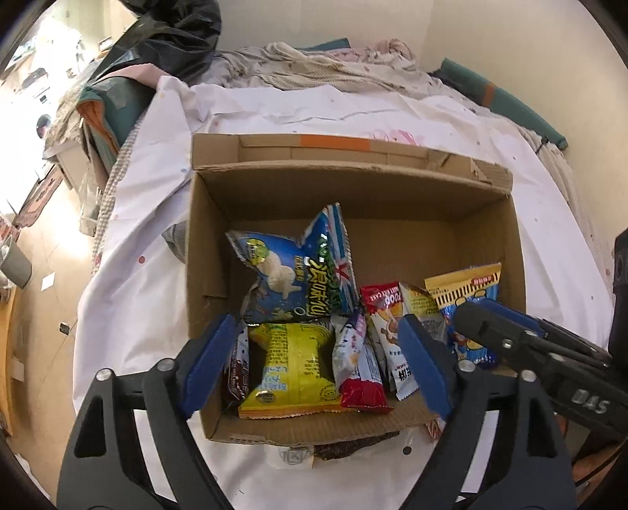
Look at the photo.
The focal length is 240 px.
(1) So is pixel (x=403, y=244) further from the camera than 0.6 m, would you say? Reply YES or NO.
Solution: NO
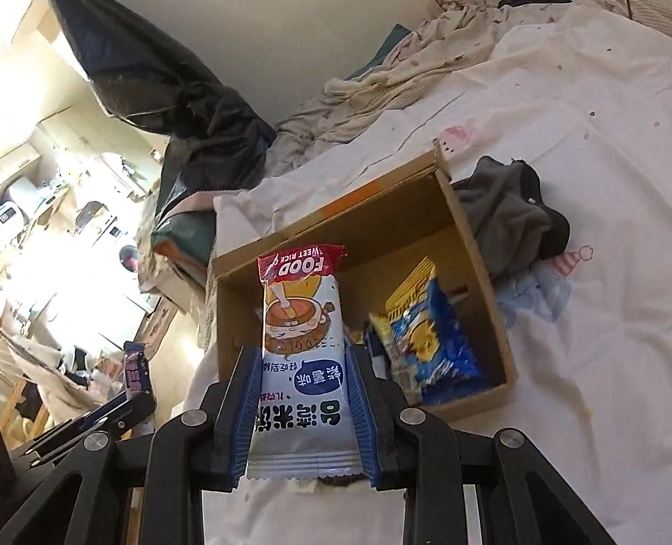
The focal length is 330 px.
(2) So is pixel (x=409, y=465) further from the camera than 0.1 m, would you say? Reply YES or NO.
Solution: NO
